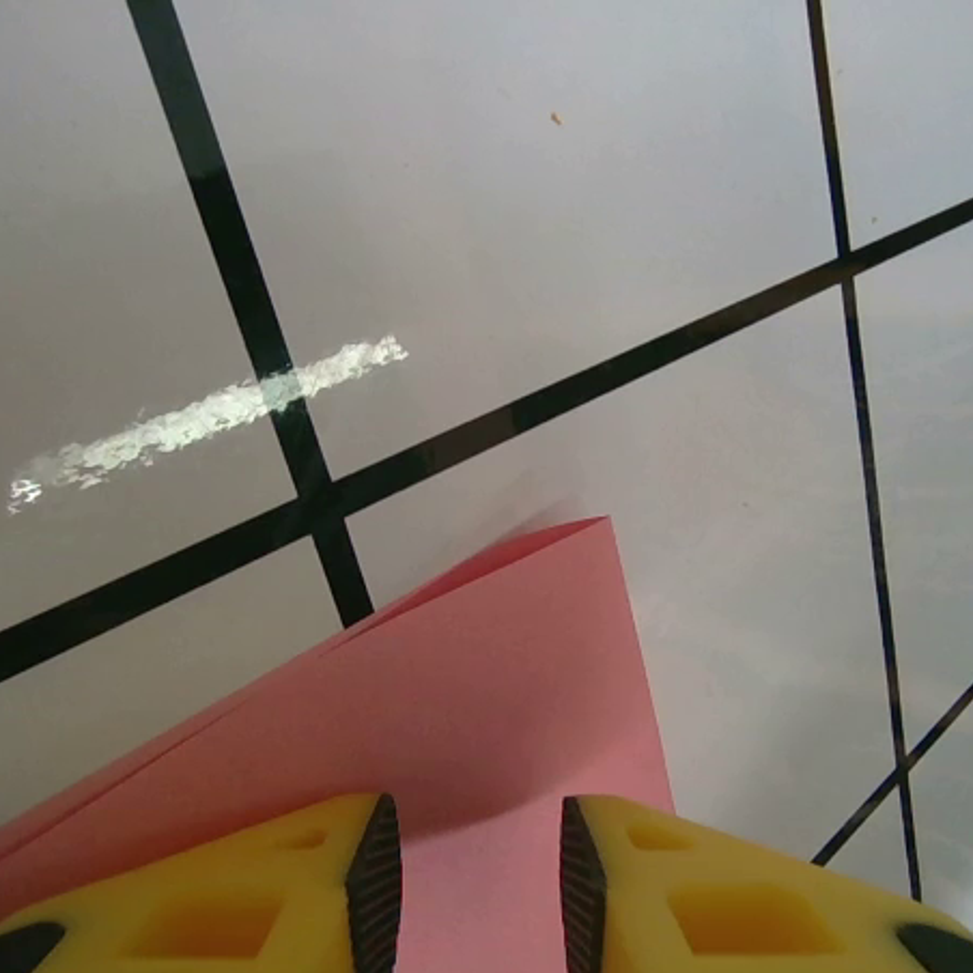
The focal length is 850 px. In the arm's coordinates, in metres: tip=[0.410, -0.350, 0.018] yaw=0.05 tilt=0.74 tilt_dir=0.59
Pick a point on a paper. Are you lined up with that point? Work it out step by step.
Paper: pixel (502, 679)
Where the gripper would land if it went straight down: (442, 810)
Gap right in the image ≈ 0.009 m
Gap up in the image ≈ 0.015 m
Image right, in the arm's axes = (cos(yaw), sin(yaw)) = (cos(0.05), sin(0.05)) = (0.999, 0.050)
Image up, in the arm's axes = (-sin(yaw), cos(yaw)) = (-0.050, 0.999)
Move = gap right * image right + gap up * image up = 0.009 * (0.999, 0.050) + 0.015 * (-0.050, 0.999) = (0.008, 0.015) m
Goal = tip + move = (0.410, -0.350) + (0.008, 0.015) = (0.418, -0.335) m
Length of the move = sqrt(0.008^2 + 0.015^2) = 0.017 m
Lined up (within 0.02 m)? 0.017 < 0.02, so yes
